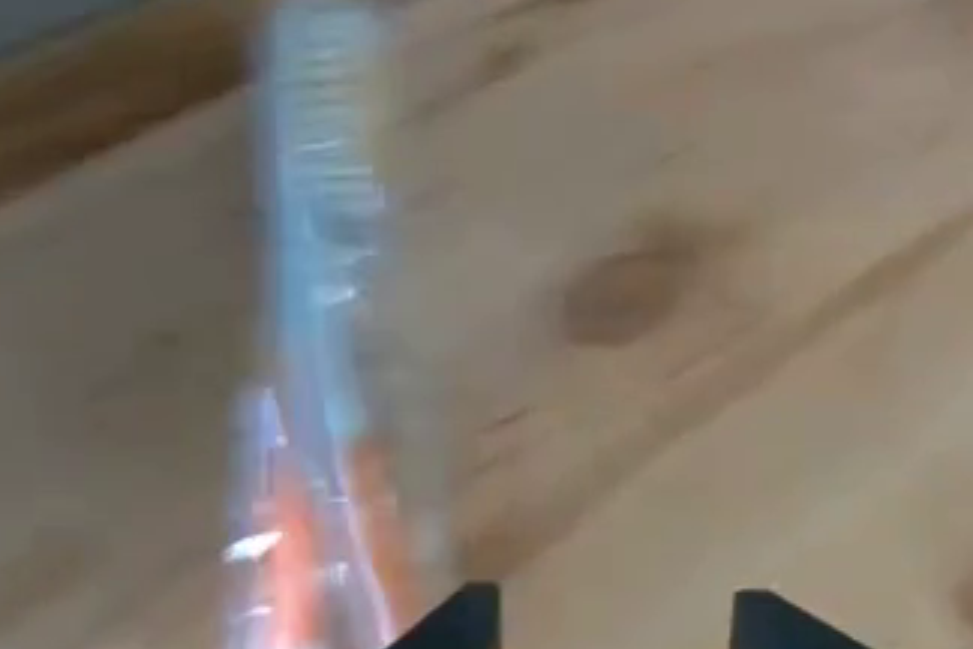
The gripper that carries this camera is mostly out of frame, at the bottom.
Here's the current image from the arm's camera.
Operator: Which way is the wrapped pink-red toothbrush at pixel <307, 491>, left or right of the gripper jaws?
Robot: left
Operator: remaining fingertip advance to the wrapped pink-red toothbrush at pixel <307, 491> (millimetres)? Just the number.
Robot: 62
